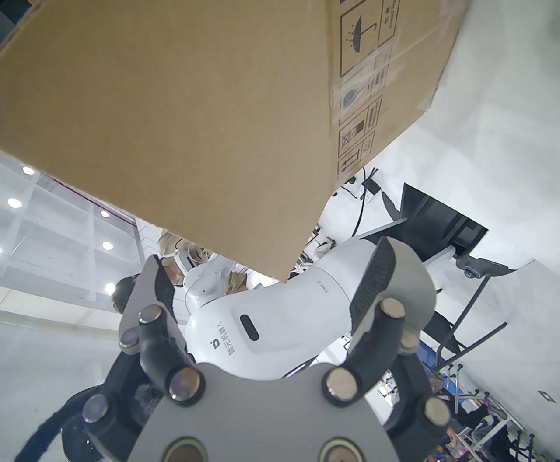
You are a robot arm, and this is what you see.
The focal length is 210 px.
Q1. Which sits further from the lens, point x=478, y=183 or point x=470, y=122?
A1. point x=478, y=183

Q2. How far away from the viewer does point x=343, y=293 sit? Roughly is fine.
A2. roughly 0.53 metres

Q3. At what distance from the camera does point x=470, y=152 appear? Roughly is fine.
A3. roughly 0.22 metres

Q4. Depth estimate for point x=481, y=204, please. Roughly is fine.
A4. roughly 0.26 metres

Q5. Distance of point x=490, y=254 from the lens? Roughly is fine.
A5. roughly 0.63 metres

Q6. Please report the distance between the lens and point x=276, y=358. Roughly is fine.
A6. roughly 0.44 metres

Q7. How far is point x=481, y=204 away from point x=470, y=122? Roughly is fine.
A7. roughly 0.12 metres

